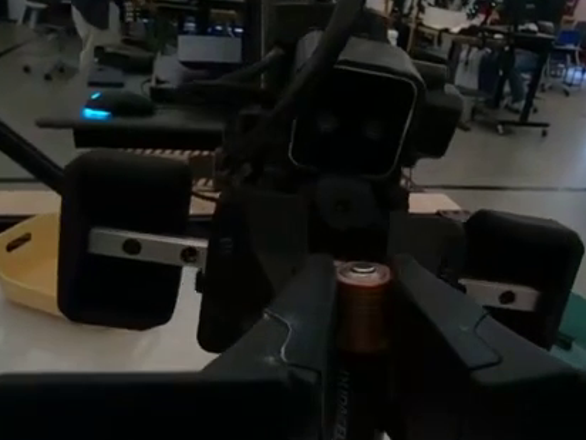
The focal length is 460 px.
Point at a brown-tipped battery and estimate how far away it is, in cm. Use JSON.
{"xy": [364, 278], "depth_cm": 9.9}
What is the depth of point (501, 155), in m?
3.876
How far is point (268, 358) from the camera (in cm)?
6.1
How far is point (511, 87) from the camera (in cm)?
463.5
